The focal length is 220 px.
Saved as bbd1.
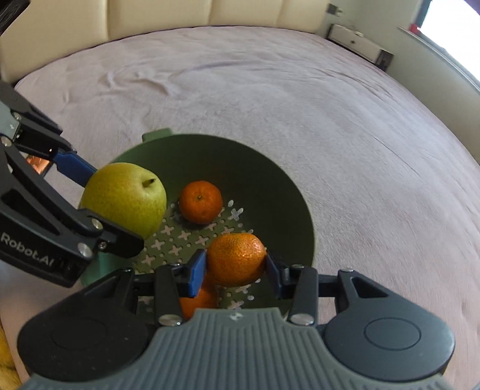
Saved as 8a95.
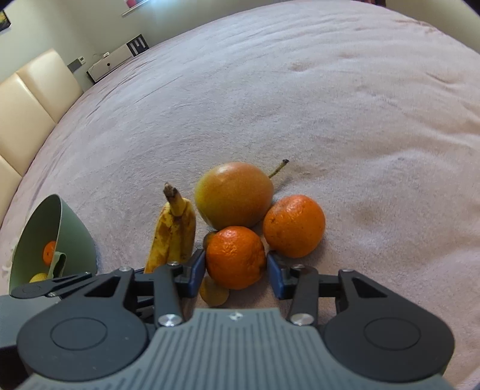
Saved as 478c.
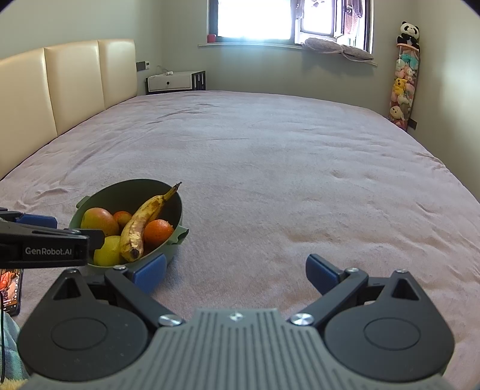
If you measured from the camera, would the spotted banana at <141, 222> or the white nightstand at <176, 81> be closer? the spotted banana
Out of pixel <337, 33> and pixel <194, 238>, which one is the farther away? pixel <337, 33>
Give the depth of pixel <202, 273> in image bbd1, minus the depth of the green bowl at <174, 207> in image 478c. -22.8 cm
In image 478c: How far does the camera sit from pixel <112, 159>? 63.0 cm
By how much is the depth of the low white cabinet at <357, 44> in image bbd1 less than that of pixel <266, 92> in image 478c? 86.2 cm
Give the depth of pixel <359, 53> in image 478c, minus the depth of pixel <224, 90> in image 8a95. 124.1 cm
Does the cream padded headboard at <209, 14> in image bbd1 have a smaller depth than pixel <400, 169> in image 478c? no
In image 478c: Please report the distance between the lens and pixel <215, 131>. 79.4 cm
